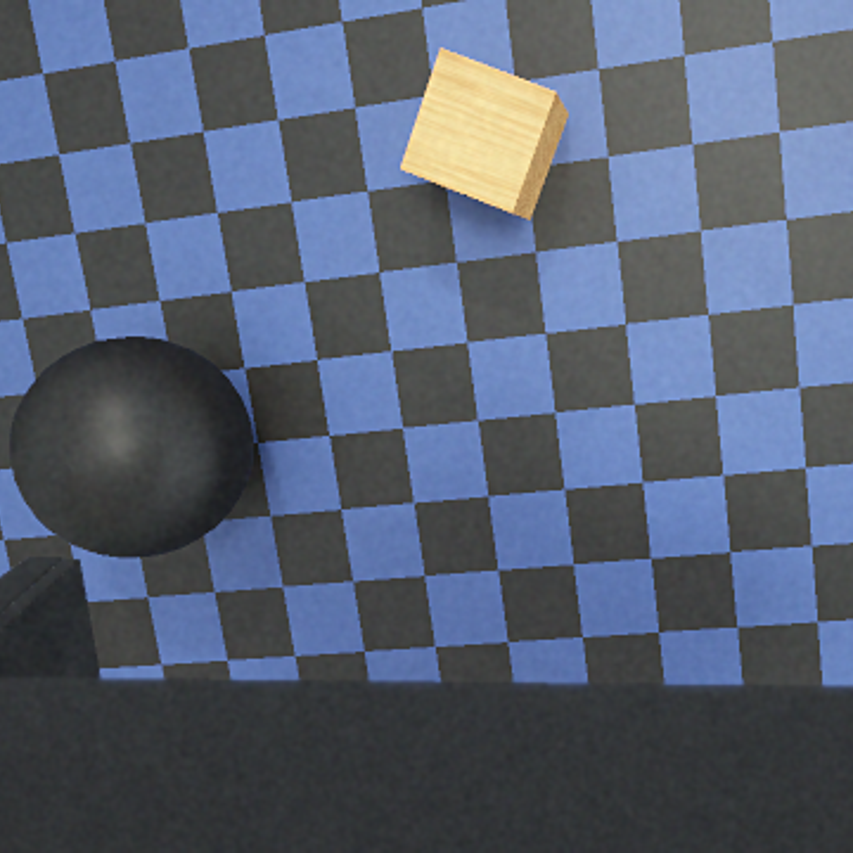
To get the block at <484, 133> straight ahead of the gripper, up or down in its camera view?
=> up
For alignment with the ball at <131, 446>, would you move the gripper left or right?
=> left
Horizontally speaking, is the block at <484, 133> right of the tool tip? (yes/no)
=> no
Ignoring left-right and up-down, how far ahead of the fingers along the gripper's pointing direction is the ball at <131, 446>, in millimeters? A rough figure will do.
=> 103
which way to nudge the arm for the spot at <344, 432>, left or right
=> left
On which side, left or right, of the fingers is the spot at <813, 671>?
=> right
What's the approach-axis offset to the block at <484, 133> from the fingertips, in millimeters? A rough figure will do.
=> 129
